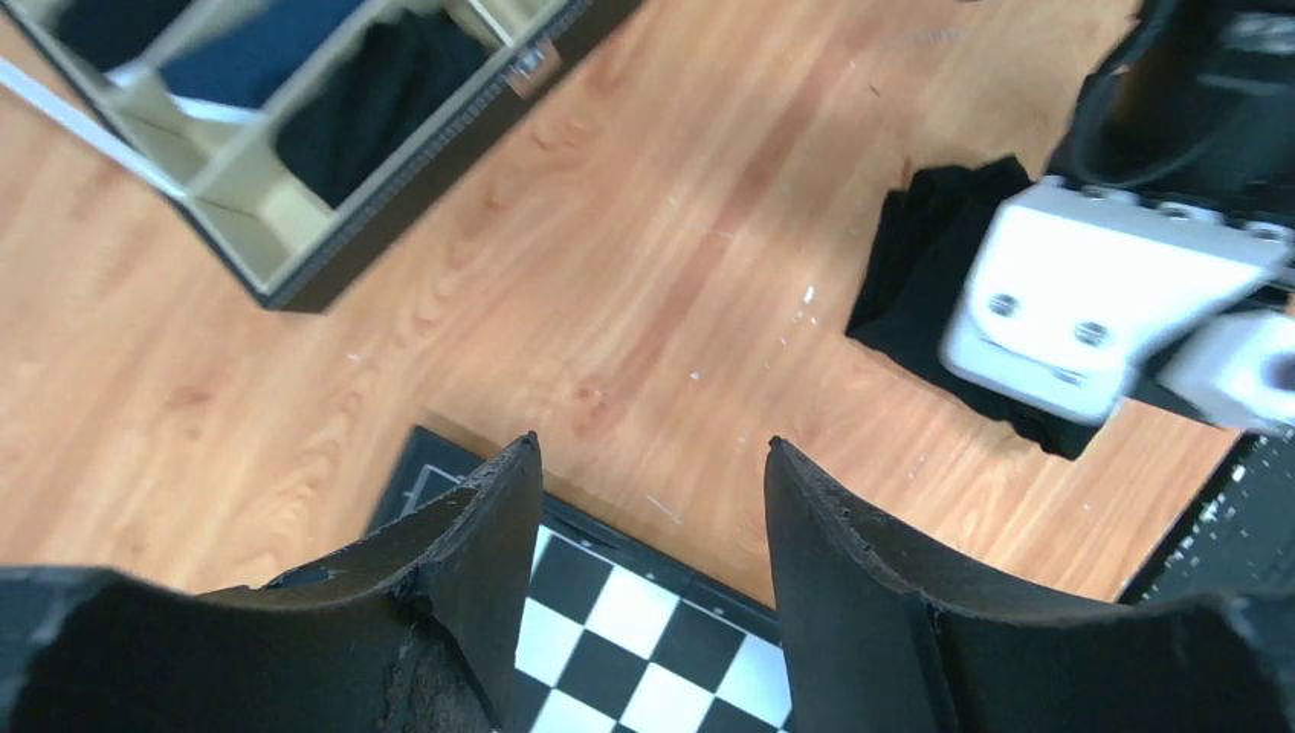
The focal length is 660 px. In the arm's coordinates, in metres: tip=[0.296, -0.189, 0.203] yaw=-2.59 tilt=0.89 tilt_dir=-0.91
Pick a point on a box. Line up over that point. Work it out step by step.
Box: pixel (293, 243)
Spot straight below the gripper: (702, 404)
Gap right in the picture ≈ -0.207 m
Gap up in the picture ≈ 0.079 m
Picture right, in the arm's axes = (cos(yaw), sin(yaw)) = (cos(-2.59), sin(-2.59)) = (-0.852, -0.524)
Picture up, in the arm's axes = (-sin(yaw), cos(yaw)) = (0.524, -0.852)
Move = gap right × picture right + gap up × picture up = -0.207 × (-0.852, -0.524) + 0.079 × (0.524, -0.852) = (0.218, 0.041) m
New position = tip + move = (0.296, -0.189) + (0.218, 0.041) = (0.514, -0.148) m
Length of the move = √(0.218² + 0.041²) = 0.222 m
Lined up already (within 0.02 m)? 0.222 ≥ 0.02, so no
